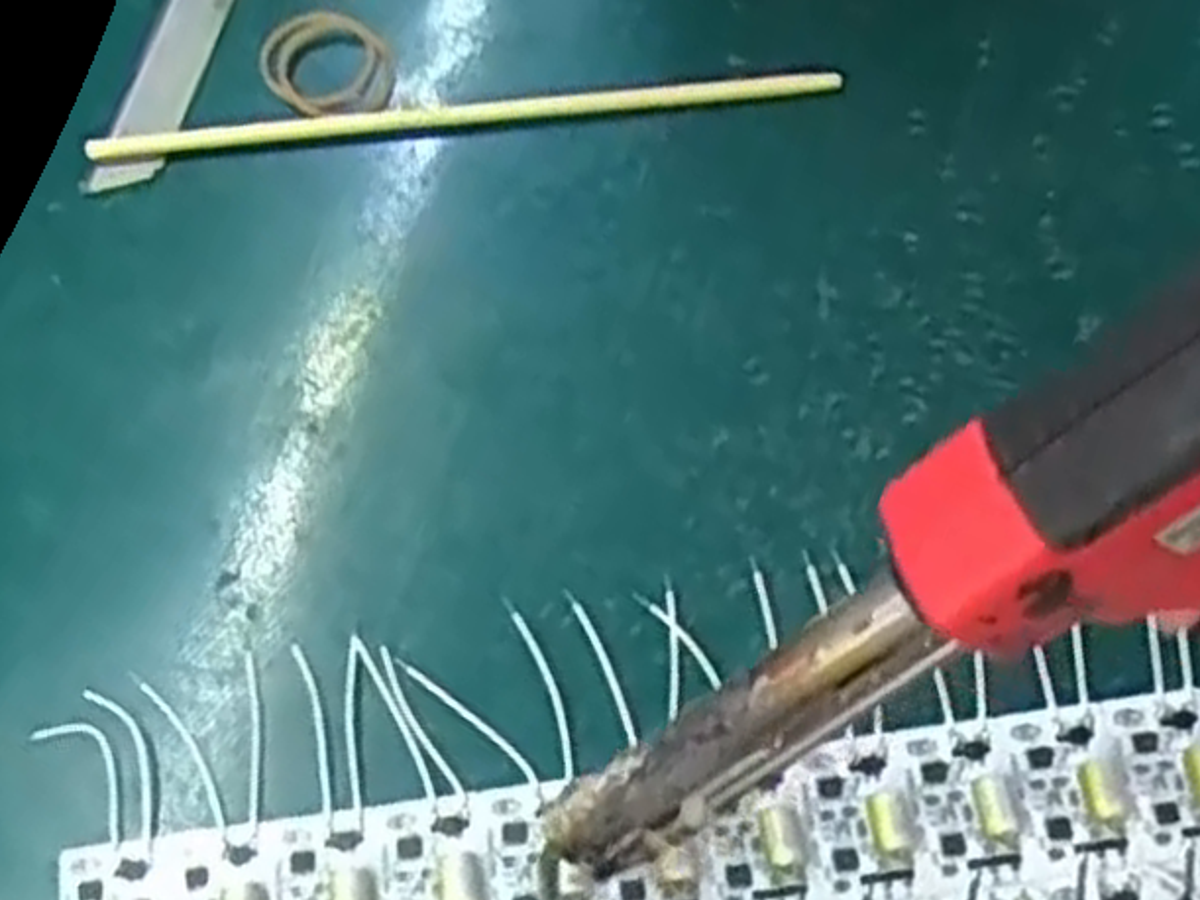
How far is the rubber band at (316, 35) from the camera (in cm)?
38.6
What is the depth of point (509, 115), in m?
0.373
